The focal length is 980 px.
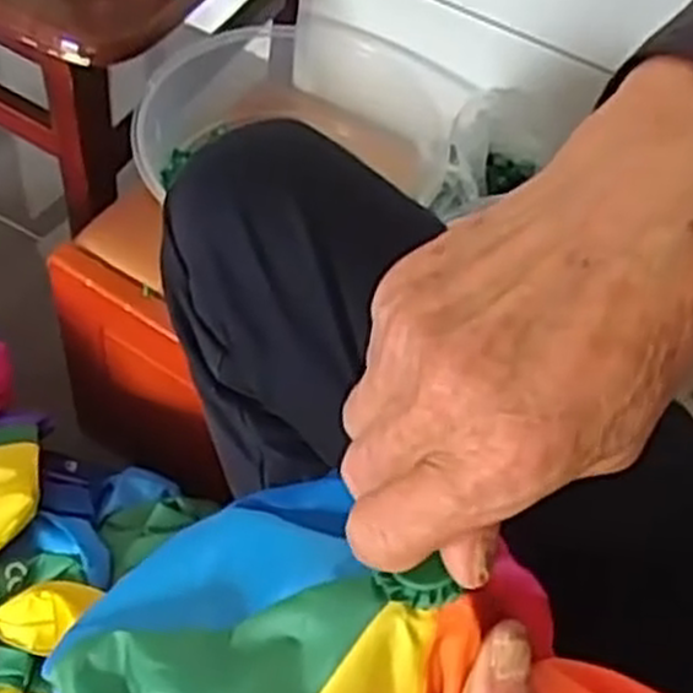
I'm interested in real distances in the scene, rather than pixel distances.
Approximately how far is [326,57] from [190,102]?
0.132 meters

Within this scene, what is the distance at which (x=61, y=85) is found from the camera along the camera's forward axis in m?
0.759

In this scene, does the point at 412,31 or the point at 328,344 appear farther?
the point at 412,31

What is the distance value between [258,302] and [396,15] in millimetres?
392

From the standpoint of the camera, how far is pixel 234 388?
1.903 ft

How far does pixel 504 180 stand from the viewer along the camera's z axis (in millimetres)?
861

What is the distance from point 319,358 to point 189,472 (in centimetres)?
44.5

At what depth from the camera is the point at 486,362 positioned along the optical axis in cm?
25.0

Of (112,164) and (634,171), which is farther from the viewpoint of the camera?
(112,164)

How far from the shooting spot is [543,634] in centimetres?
32.1

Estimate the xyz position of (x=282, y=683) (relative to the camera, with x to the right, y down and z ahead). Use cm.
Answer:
(-2.0, 10.4, 29.0)

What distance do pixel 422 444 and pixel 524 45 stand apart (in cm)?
60.2

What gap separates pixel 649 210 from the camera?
0.852 ft

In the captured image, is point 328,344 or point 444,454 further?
point 328,344

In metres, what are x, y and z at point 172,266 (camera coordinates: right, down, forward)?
(-0.103, -0.046, 0.571)

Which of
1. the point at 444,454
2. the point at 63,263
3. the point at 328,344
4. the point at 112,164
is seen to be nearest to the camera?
the point at 444,454

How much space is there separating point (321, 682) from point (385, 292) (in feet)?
0.385

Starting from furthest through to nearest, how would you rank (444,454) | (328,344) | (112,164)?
(112,164) > (328,344) > (444,454)

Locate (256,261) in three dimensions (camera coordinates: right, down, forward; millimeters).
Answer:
(-49, -44, 525)

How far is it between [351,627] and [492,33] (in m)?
0.612

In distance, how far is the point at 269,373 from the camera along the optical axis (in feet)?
1.811

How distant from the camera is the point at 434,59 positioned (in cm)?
83.9

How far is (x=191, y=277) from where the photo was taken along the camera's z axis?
556mm
